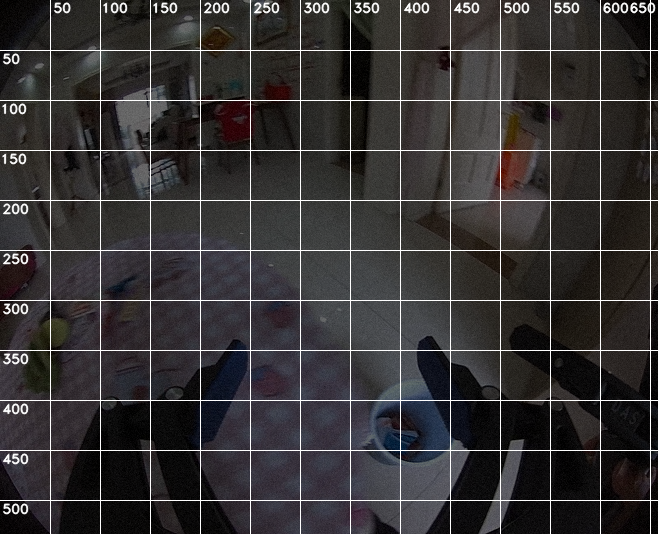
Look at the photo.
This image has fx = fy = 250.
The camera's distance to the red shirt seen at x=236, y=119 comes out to 6.6 ft.
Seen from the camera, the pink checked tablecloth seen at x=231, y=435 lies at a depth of 0.4 ft.
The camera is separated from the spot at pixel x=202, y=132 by 10.2 ft.
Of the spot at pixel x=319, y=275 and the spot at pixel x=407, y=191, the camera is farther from the spot at pixel x=407, y=191.
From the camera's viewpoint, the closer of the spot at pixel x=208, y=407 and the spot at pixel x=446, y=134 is the spot at pixel x=208, y=407.
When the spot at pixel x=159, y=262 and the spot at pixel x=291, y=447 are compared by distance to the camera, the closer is the spot at pixel x=291, y=447.
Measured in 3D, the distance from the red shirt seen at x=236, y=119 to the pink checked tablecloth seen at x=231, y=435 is 8.7 ft.
